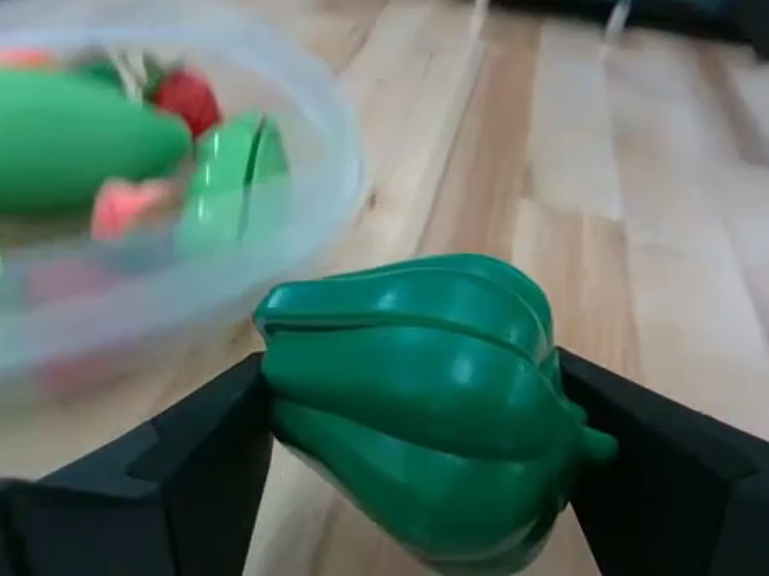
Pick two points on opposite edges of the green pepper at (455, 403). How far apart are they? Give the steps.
True size ≈ 5.3 cm
Edges: (313, 281), (566, 498)
Size in pixels = √((566 − 313)² + (498 − 281)²) = 333 px
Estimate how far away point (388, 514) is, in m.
0.078
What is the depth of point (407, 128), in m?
0.274
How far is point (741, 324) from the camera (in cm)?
18.6
